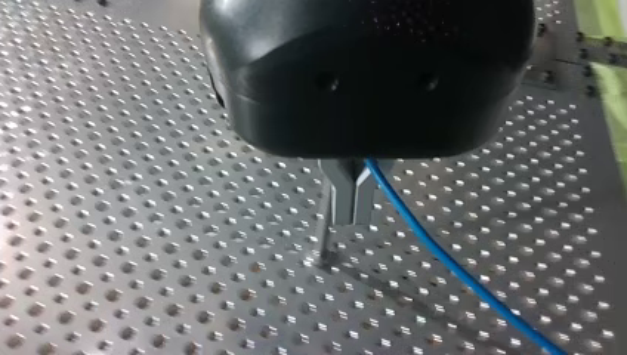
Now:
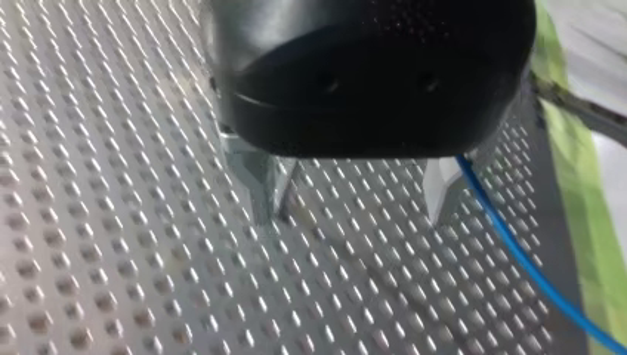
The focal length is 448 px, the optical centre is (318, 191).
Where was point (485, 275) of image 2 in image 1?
[536, 282]
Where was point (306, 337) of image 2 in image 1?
out of view
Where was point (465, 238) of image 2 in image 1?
[512, 245]
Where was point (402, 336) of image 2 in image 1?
out of view
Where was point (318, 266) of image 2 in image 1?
[366, 306]
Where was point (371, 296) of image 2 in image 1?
[421, 327]
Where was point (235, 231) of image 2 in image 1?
[285, 285]
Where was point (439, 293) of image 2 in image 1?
[490, 311]
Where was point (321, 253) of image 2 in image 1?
[367, 291]
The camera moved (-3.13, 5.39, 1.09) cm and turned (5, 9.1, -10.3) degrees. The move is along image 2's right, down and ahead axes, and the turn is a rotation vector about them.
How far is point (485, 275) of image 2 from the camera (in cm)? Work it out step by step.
Match in image 1: (536, 282)
Lens distortion: small
Corrected for the turn = (536, 282) rotated by (-5, -9.1, 10.3) degrees = (436, 347)
Parallax in y = 347 - 275 = 72 px
Pixels from centre = 347 - 191 = 156 px
Depth = (focal length × move down - pixels from centre × move ahead) / parallax = (448 × 5.39 - 156 × 1.09) / 72 = (2414.72 - 170.04) / 72 = 2244.68 / 72 = 31.2 cm
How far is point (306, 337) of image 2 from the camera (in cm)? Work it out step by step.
Match in image 1: out of view, so can't triangulate
Estimated depth ≈ 24.4 cm
